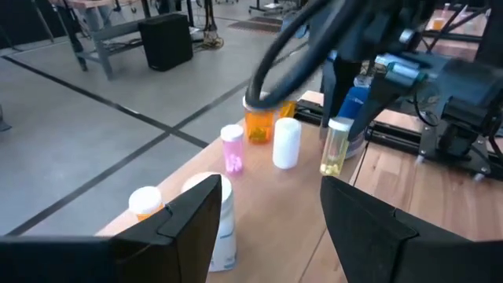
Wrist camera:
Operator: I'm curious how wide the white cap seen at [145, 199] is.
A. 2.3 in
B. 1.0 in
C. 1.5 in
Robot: B
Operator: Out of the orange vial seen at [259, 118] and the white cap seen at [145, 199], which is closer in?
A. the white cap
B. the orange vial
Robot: A
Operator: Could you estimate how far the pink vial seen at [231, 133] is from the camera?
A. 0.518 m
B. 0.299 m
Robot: B
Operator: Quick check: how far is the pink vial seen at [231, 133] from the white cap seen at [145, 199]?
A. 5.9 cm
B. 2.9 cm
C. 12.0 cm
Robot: C
